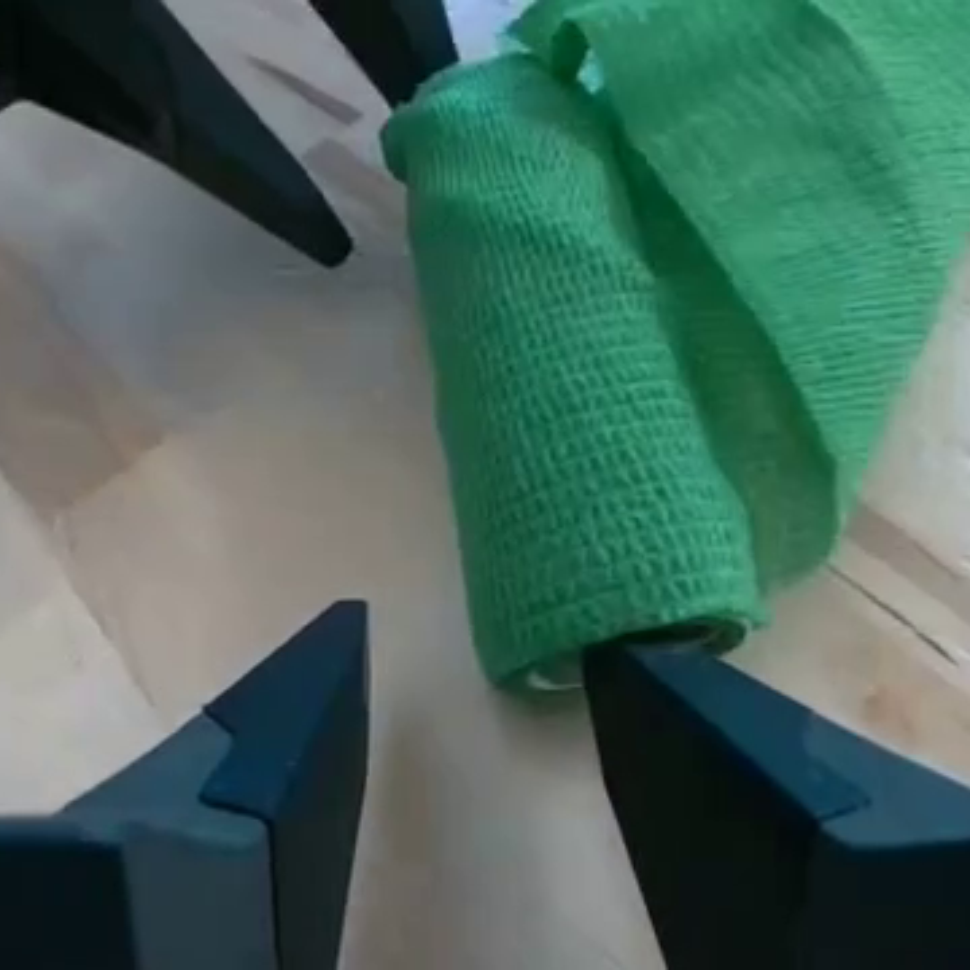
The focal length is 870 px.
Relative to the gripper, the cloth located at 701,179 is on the right.
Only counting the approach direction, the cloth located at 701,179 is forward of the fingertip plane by 2.1 cm.
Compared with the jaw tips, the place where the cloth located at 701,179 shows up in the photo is higher.
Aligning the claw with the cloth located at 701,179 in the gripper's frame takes 2.8 cm right and 5.4 cm up.
